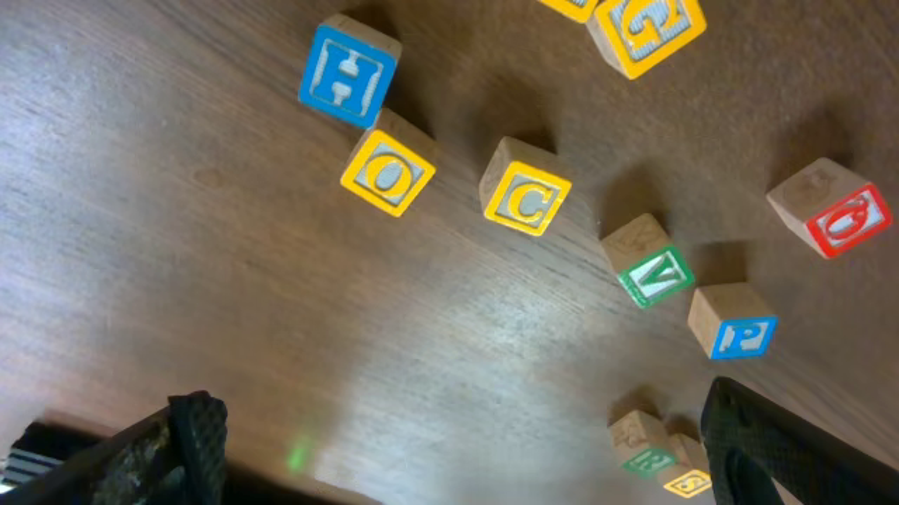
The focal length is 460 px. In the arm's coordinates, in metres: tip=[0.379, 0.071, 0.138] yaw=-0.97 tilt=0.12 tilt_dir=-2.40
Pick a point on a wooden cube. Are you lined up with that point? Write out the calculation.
Wooden cube: pixel (829, 204)
Going straight down, the gripper lands at: (445, 154)
Offset right in the image ≈ 0.174 m
Offset up in the image ≈ -0.011 m
Image right, in the arm's axes = (cos(yaw), sin(yaw)) = (cos(-0.97), sin(-0.97)) = (0.565, -0.825)
Image up, in the arm's axes = (-sin(yaw), cos(yaw)) = (0.825, 0.565)
Move = offset right × image right + offset up × image up = 0.174 × (0.565, -0.825) + (-0.011) × (0.825, 0.565) = (0.089, -0.150) m
Target = tip + move = (0.379, 0.071) + (0.089, -0.150) = (0.468, -0.079) m
Distance to move = √(0.089² + (-0.150)²) = 0.174 m
Lined up (within 0.02 m)? 0.174 ≥ 0.02, so no
